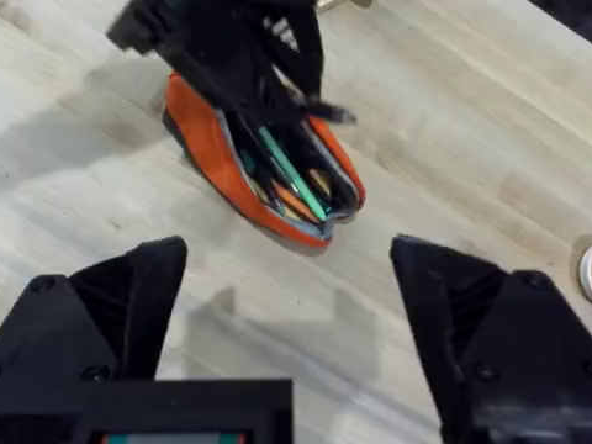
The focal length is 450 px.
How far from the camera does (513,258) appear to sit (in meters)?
0.529

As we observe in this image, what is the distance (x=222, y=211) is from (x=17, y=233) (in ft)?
0.654

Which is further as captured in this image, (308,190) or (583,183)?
(583,183)

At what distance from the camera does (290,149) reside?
46.2 cm

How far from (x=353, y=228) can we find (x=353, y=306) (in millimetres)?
84

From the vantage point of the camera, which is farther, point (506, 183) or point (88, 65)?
point (506, 183)

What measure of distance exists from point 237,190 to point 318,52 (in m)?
0.187

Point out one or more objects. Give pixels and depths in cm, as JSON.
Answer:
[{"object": "pen", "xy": [283, 160], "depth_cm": 45.2}]

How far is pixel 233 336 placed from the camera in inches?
17.96

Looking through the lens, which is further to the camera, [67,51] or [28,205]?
[67,51]

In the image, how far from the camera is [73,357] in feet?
0.371

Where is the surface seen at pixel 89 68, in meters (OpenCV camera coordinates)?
(-0.220, -0.164, 0.473)

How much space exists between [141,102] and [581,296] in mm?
547

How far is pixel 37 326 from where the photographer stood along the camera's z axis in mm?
124

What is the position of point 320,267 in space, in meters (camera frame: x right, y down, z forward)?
(0.025, 0.048, 0.485)

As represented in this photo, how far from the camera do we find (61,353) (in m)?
0.114

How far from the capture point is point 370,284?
492mm

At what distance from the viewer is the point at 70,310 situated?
0.425 feet
